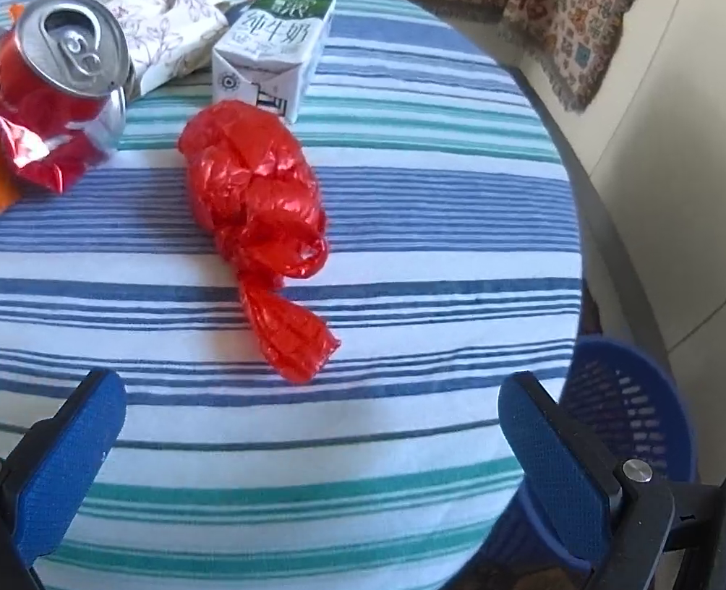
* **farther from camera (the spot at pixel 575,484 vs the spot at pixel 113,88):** The spot at pixel 113,88
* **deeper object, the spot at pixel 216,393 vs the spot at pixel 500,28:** The spot at pixel 500,28
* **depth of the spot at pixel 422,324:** 0.160 m
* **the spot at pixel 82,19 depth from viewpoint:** 0.130 m
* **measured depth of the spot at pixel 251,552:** 0.107 m
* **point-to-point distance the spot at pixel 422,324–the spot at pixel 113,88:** 0.151 m
